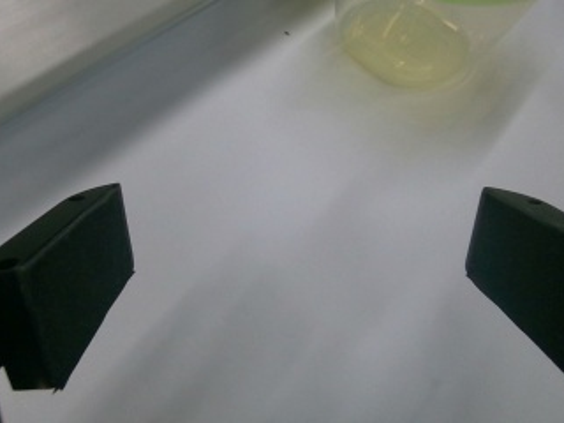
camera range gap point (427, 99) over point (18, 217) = 1.9 inches.
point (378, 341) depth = 5.5 inches.
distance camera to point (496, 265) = 3.4 inches.
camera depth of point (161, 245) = 5.9 inches.
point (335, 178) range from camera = 6.8 inches.
